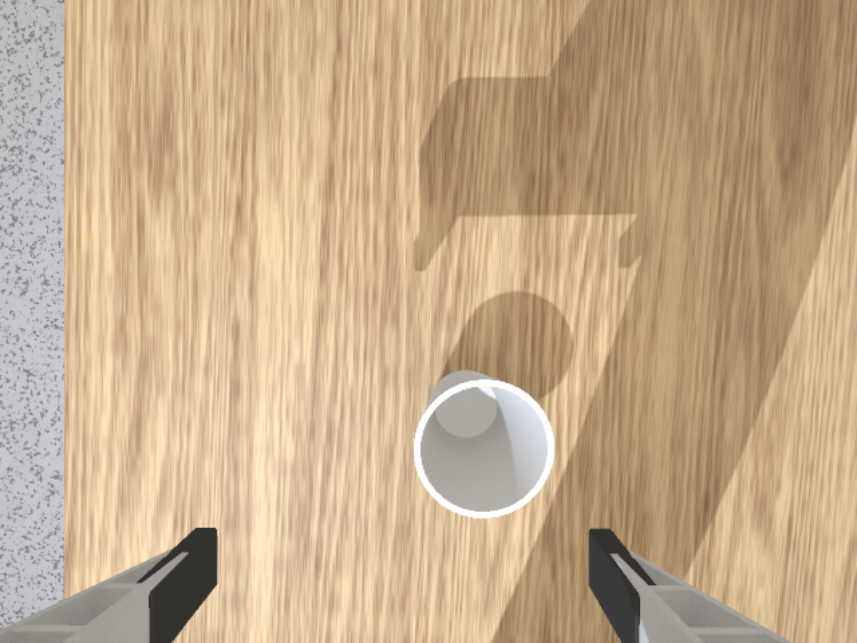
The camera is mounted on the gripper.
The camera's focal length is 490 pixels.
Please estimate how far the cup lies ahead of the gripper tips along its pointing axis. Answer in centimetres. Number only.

17.3

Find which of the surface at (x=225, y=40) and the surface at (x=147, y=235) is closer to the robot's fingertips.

surface at (x=147, y=235)

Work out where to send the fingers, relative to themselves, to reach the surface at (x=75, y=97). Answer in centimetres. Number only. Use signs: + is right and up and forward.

[-21.2, +19.6, +17.7]

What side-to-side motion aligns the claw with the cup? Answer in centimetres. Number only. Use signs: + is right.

+3.9

